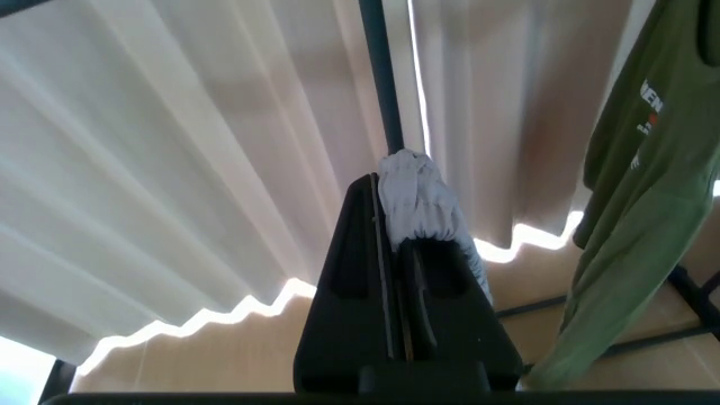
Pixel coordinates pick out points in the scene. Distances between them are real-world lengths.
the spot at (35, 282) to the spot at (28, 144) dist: 51.7 centimeters
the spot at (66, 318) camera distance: 111.8 centimeters
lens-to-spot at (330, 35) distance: 55.0 centimeters
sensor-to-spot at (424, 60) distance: 57.3 centimeters
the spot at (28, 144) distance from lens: 62.8 centimeters
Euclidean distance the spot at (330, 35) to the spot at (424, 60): 15.1 centimeters
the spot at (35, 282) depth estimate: 94.4 centimeters
